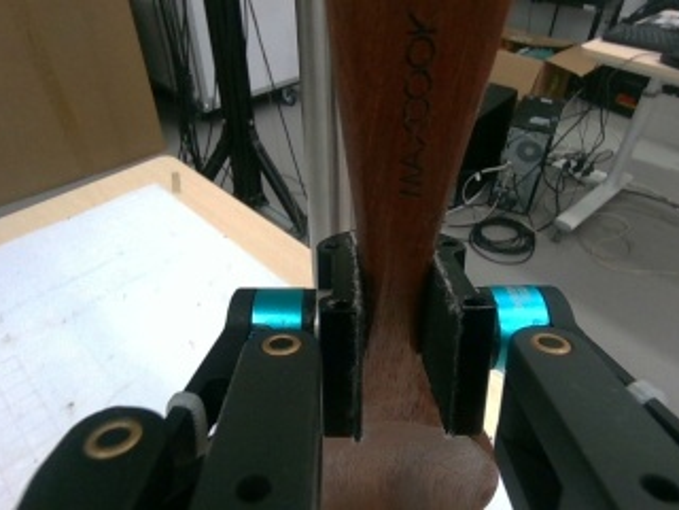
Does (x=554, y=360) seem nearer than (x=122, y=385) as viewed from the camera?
Yes

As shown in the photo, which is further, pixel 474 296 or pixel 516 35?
pixel 516 35

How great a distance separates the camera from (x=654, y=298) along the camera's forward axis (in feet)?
4.628

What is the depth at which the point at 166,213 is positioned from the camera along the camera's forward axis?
0.657 metres

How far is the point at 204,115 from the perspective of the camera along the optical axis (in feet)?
6.917

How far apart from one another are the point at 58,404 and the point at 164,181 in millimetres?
403

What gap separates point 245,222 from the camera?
64.5 cm

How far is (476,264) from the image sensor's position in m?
1.535

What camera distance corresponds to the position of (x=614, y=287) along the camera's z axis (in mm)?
1449

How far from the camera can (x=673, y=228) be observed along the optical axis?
5.514 feet

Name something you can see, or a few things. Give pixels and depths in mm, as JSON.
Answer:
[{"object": "brown wooden utensil", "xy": [410, 128], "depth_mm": 66}]

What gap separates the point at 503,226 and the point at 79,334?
1.495m

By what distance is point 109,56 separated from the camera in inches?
68.35

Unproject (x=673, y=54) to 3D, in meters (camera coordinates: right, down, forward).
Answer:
(0.821, -0.493, 1.124)

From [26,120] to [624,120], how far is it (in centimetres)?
275.5

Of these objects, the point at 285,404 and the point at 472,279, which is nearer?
the point at 285,404

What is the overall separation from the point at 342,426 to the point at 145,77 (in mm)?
2088

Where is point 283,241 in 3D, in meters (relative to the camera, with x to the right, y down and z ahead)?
(-0.075, -0.018, 0.614)
